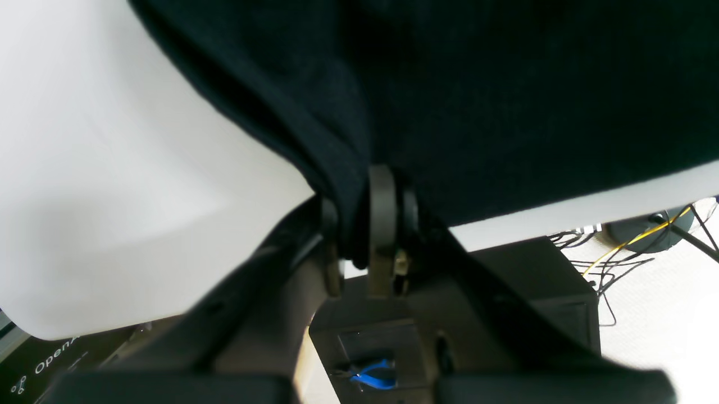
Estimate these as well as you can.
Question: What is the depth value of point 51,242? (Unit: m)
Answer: Roughly 0.204 meters.

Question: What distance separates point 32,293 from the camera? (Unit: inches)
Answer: About 9.1 inches.

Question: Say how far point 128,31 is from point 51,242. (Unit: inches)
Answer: Somewhere around 6.4 inches.

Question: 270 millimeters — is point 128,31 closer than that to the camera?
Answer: yes

